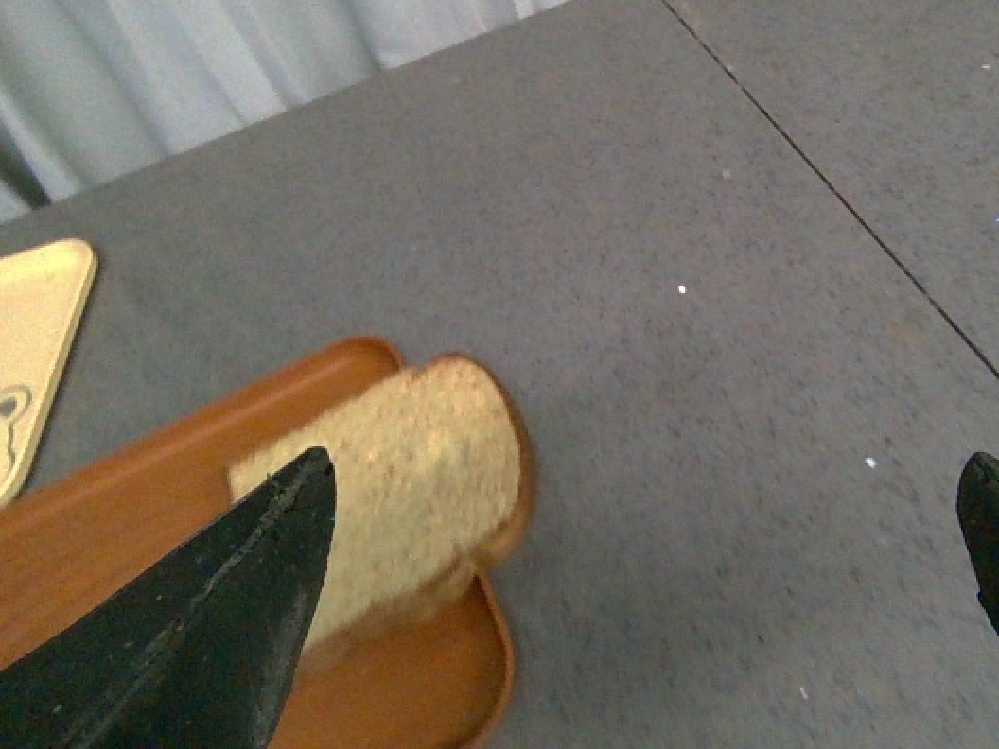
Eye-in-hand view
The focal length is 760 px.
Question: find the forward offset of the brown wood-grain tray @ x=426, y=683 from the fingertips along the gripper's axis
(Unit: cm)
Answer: 10.7 centimetres forward.

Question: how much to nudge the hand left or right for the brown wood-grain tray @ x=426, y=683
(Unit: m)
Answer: Looks like 0.072 metres to the left.

